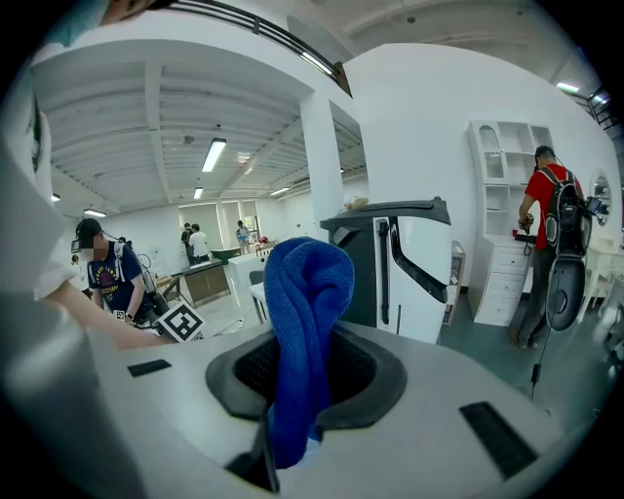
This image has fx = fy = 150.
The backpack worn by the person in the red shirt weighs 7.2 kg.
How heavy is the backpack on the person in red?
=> 7.2 kg
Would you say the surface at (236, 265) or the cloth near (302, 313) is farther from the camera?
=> surface at (236, 265)
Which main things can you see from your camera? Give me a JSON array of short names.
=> ["towel", "gripper", "people", "backpack", "black-and-white marker", "white cabinet with drawers", "ceiling lights", "railing"]
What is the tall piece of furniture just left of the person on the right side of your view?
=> It is a white cabinet with shelves on top and drawers below.
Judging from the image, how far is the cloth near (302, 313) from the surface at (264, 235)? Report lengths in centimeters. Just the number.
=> 492
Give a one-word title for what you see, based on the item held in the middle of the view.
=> Towel
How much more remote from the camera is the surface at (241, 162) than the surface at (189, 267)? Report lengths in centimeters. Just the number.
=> 63
